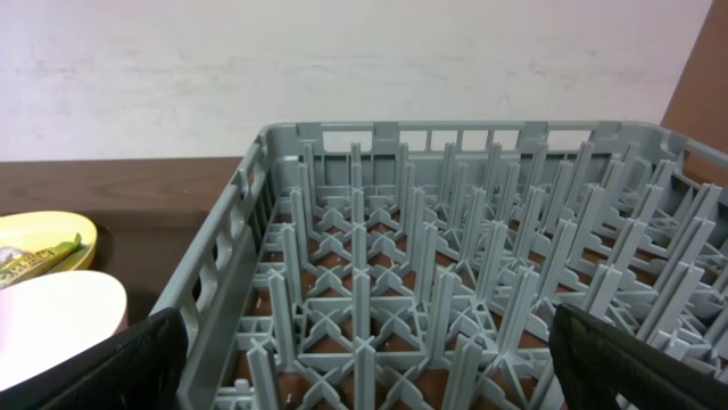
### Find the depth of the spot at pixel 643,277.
It's about 35.2 cm away.

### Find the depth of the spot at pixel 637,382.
It's about 6.4 cm away.

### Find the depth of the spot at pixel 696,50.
It's about 56.2 cm away.

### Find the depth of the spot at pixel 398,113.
It's about 59.2 cm away.

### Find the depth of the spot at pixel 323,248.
It's about 37.4 cm away.

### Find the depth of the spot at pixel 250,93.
It's about 55.6 cm away.

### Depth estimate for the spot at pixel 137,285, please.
That's 34.6 cm.

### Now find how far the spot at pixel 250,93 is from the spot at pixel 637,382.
roughly 57.1 cm

